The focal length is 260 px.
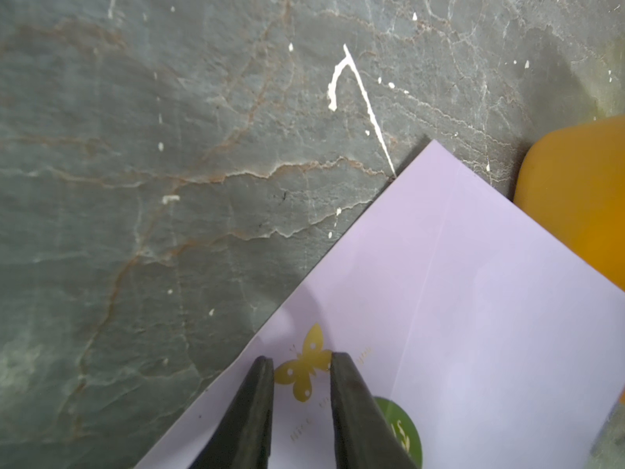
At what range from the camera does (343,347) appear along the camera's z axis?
0.366 feet

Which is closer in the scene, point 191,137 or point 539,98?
point 191,137

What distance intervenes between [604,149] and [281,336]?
185 millimetres

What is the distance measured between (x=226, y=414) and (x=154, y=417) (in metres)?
0.029

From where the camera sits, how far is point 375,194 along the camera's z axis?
119mm

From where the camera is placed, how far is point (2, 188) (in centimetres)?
5.9

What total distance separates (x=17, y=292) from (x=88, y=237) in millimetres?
19

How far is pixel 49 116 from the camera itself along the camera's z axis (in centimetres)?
6.2

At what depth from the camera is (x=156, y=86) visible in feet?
0.237

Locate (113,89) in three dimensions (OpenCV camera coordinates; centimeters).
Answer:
(-5.4, -3.7, 6.7)

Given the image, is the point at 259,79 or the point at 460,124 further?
the point at 460,124

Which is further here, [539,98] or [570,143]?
[539,98]

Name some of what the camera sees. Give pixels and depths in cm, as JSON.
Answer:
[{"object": "flat lilac paper envelope", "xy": [476, 305], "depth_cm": 14.1}]

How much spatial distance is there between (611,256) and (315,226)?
0.144m

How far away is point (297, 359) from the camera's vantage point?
0.336ft

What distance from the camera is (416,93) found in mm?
126

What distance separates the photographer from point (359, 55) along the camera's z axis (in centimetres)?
10.7

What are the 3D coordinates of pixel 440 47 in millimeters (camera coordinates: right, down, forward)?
(64, -89, 132)
